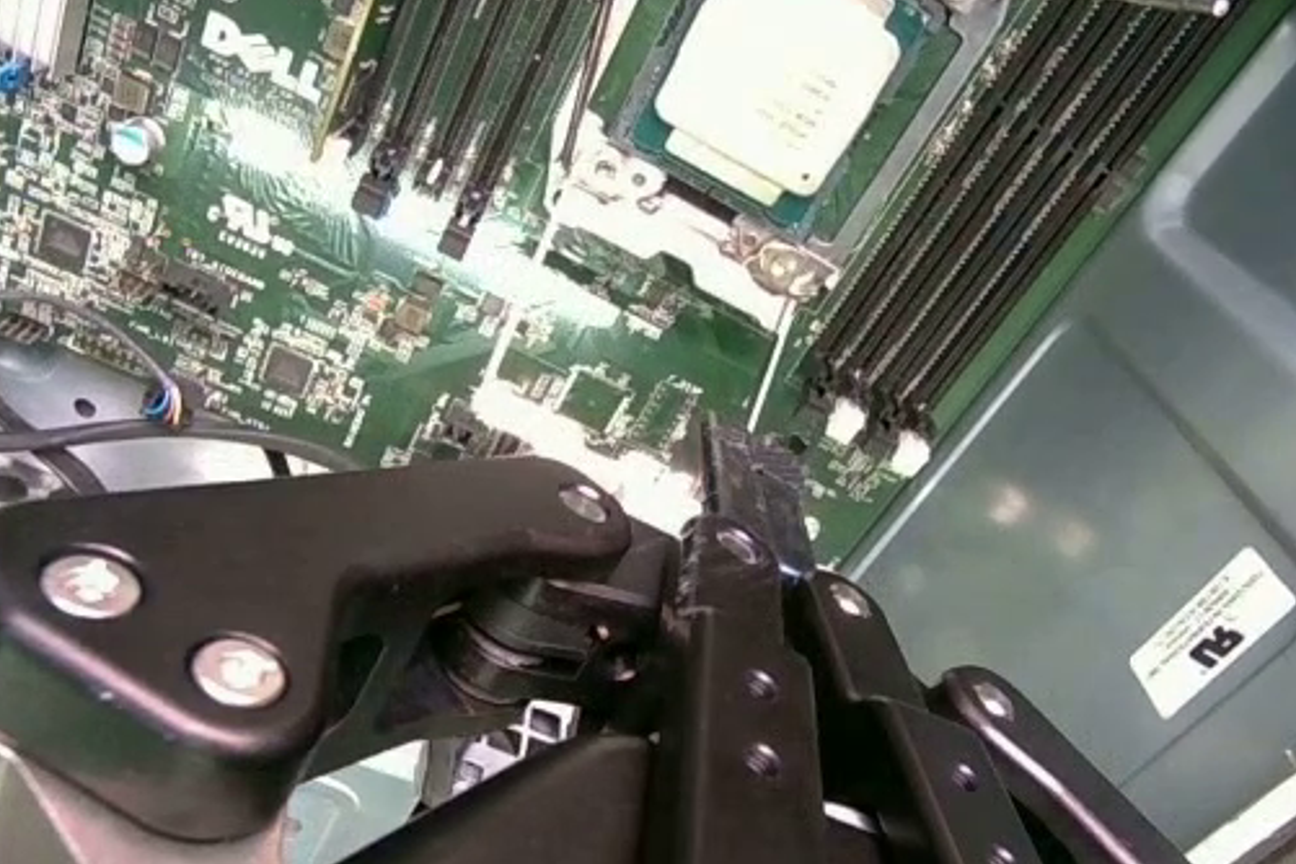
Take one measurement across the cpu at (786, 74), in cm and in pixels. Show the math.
Physical size ≈ 4.3 cm
Edges: (692, 20), (865, 119)
Size in pixels = √((865 − 692)² + (119 − 20)²) = 199 px
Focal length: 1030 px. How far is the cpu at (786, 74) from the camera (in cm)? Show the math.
Depth = focal length × physical size ÷ size in pixels = 1030 × 4.3 ÷ 199 = 22.3 cm
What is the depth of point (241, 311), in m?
0.256
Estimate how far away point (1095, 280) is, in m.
0.246
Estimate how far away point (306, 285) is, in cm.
25.2
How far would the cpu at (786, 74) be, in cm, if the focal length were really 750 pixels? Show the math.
Depth = focal length × physical size ÷ size in pixels = 750 × 4.3 ÷ 199 = 16.2 cm
